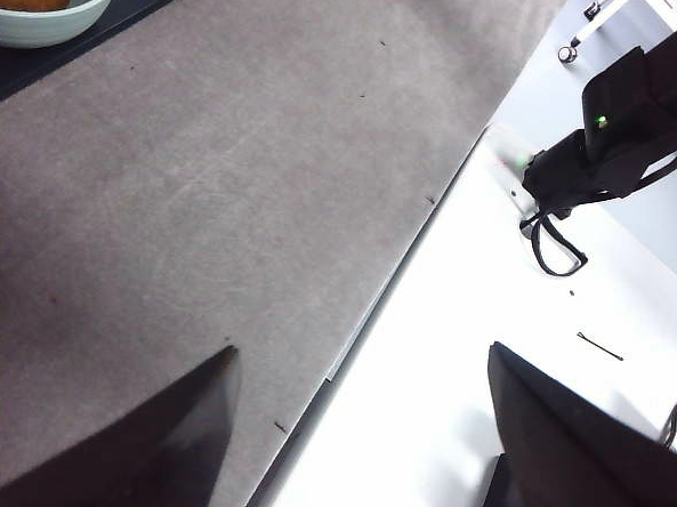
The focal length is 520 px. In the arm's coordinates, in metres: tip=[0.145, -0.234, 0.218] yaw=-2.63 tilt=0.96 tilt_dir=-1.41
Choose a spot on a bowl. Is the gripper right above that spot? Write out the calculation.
Bowl: at (16, 30)
Spot straight below the gripper: (207, 456)
Offset right in the image ≈ -0.142 m
Offset up in the image ≈ 0.203 m
Image right, in the arm's axes = (cos(yaw), sin(yaw)) = (cos(-2.63), sin(-2.63)) = (-0.872, -0.490)
Image up, in the arm's axes = (-sin(yaw), cos(yaw)) = (0.490, -0.872)
Move = offset right * image right + offset up * image up = -0.142 * (-0.872, -0.490) + 0.203 * (0.490, -0.872) = (0.223, -0.107) m
New position = tip + move = (0.145, -0.234) + (0.223, -0.107) = (0.368, -0.341) m
Length of the move = sqrt(0.223^2 + (-0.107)^2) = 0.247 m
Lined up (within 0.02 m)? 0.247 >= 0.02, so no
